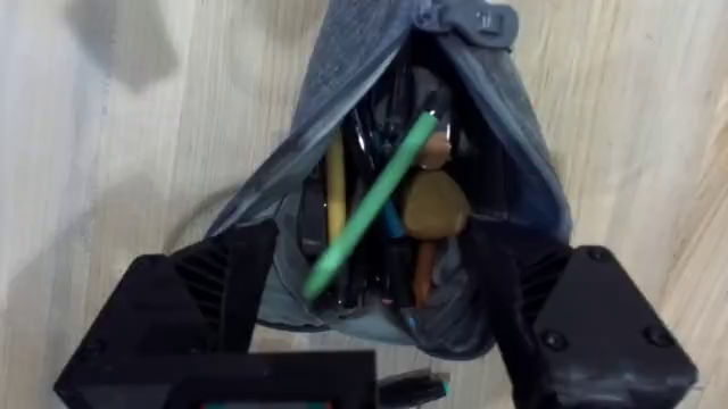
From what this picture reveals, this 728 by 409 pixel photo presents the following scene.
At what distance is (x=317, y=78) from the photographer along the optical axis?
0.645 feet

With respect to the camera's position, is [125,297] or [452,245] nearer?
[125,297]

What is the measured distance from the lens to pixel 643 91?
25.1 centimetres

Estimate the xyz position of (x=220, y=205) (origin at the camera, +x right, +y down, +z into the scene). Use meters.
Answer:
(-0.093, 0.004, 0.262)

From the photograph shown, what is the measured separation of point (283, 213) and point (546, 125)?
0.17 metres

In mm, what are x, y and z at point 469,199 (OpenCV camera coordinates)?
(55, 1, 228)

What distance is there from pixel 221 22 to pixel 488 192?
186 millimetres

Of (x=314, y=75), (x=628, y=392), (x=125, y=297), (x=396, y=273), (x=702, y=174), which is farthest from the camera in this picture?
(x=702, y=174)

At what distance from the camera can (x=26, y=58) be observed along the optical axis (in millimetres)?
254

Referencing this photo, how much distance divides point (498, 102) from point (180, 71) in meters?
0.19

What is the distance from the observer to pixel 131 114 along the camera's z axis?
0.843 feet

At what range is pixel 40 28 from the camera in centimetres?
25.2

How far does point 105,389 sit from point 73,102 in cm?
21.0

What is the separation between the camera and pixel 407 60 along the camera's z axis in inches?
8.01

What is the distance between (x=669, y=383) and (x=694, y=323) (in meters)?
0.20

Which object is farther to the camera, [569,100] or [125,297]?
[569,100]

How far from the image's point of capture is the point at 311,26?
9.84 inches

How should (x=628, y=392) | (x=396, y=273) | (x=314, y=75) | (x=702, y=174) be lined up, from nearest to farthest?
(x=628, y=392) < (x=314, y=75) < (x=396, y=273) < (x=702, y=174)

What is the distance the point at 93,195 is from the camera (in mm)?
263

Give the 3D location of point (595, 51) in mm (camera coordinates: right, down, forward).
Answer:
(136, -88, 249)

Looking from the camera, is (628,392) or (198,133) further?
(198,133)

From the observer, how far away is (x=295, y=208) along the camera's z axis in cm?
21.6

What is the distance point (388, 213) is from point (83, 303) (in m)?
0.21
